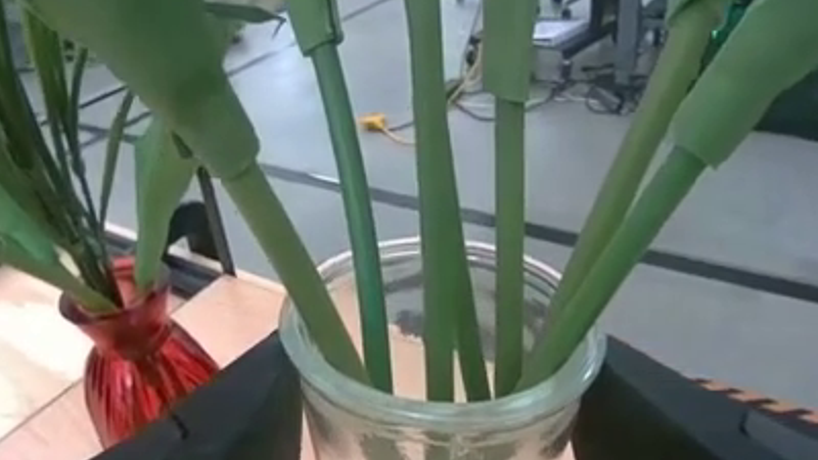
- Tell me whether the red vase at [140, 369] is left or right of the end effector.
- Left
